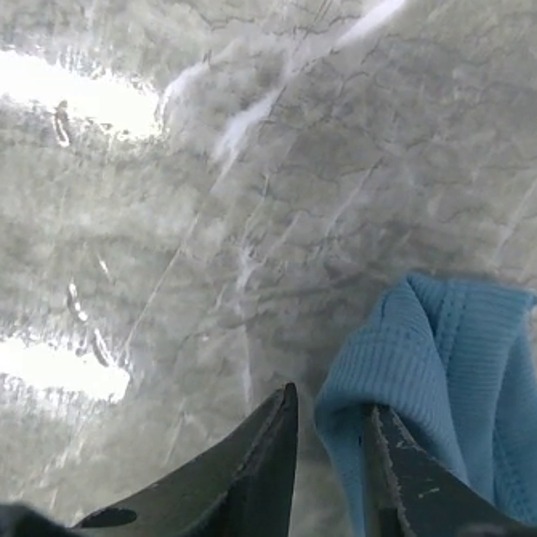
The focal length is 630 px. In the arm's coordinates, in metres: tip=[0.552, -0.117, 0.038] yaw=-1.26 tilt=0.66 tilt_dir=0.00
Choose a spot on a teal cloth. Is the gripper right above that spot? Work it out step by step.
Teal cloth: at (440, 351)
Where the gripper would land: (328, 405)
Error right in the picture ≈ 0.030 m
Error up in the picture ≈ 0.010 m
Picture right, in the arm's axes = (cos(yaw), sin(yaw)) = (cos(-1.26), sin(-1.26)) = (0.306, -0.952)
Picture up, in the arm's axes = (-sin(yaw), cos(yaw)) = (0.952, 0.306)
Move = error right · picture right + error up · picture up = 0.030 · (0.306, -0.952) + 0.010 · (0.952, 0.306) = (0.019, -0.025) m
New position = tip + move = (0.552, -0.117) + (0.019, -0.025) = (0.571, -0.142) m
Distance to move = √(0.019² + (-0.025)²) = 0.031 m
Lined up (within 0.02 m)? 0.031 ≥ 0.02, so no
